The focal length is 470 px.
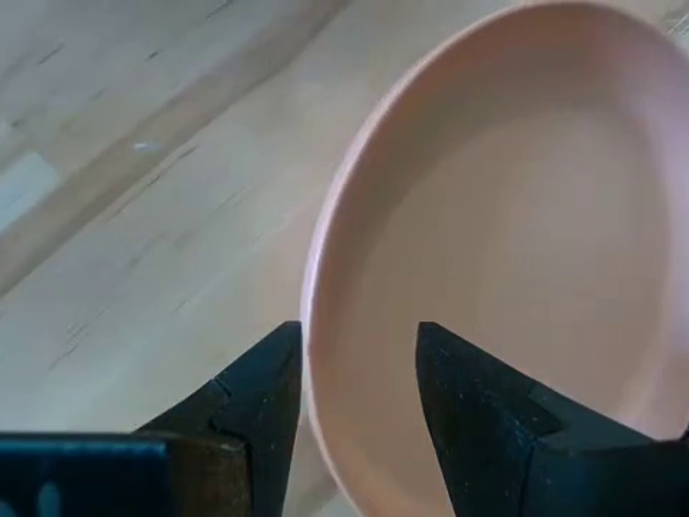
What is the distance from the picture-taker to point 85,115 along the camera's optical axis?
0.104 m

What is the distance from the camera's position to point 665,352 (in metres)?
0.200

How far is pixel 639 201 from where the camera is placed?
0.188 meters

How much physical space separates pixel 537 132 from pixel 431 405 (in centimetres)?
10.8

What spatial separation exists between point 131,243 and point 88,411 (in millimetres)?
45

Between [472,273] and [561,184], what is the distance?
0.048 m

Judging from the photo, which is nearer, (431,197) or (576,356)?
(431,197)

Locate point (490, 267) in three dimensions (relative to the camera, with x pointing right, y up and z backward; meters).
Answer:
(0.050, -0.003, -0.161)

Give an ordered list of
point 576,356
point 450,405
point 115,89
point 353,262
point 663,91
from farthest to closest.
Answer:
point 576,356 > point 663,91 > point 353,262 > point 115,89 > point 450,405

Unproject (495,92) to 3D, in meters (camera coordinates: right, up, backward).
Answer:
(0.047, 0.051, -0.146)

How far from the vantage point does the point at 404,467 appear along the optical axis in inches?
6.12

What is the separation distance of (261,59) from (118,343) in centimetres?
8.2

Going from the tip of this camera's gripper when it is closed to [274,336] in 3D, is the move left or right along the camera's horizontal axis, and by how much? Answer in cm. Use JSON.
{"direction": "left", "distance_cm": 1.9}

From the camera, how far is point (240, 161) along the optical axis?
0.122 meters

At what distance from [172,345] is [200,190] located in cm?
4.2

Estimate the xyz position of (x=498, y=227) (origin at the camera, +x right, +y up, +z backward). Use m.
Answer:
(0.052, 0.010, -0.160)

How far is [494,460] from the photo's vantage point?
0.230ft

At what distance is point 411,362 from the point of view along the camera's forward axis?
0.153m

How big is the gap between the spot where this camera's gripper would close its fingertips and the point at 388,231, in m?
0.041

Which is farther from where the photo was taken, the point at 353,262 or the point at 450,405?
the point at 353,262

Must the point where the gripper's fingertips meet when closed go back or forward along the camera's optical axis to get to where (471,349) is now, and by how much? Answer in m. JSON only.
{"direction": "back", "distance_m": 0.020}

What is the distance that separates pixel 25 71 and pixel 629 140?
19.4 centimetres

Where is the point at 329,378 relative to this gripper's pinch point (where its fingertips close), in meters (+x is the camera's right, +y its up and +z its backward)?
(-0.009, -0.015, -0.025)

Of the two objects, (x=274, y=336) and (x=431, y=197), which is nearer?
(x=274, y=336)

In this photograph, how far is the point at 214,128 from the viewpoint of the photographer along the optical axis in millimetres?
117

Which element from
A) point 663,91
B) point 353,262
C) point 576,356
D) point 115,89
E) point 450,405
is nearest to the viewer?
point 450,405

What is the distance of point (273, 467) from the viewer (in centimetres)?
7.1
